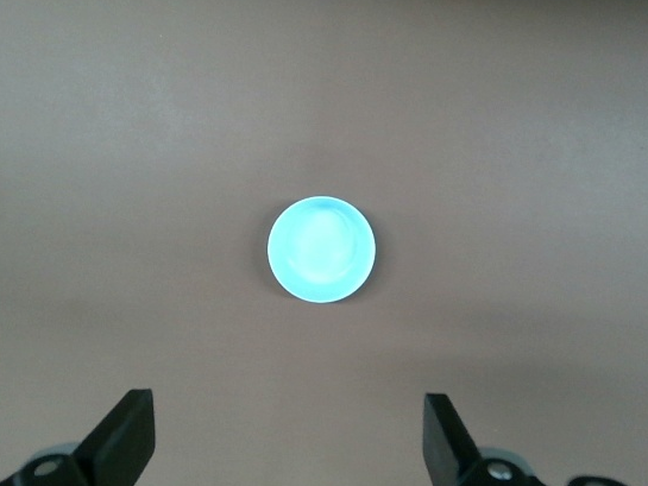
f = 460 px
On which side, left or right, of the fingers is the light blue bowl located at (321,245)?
I'm going with right.

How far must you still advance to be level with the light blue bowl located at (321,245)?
Roughly 0.394 meters ahead of the tips.

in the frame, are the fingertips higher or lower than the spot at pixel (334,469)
The fingertips are higher in the frame.

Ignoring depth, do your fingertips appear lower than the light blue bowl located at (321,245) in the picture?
Yes.

